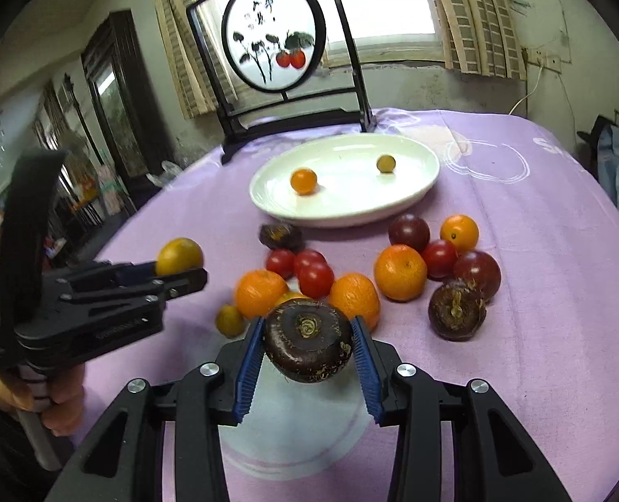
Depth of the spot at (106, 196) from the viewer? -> Approx. 1510 millimetres
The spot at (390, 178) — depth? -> Approx. 322 millimetres
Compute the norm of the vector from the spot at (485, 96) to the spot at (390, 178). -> Approx. 938 millimetres
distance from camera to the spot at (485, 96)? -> Approx. 725 millimetres
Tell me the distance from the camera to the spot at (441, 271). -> Approx. 184 millimetres
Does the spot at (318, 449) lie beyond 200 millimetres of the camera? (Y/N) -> N
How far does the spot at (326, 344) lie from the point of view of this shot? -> Approx. 102 millimetres
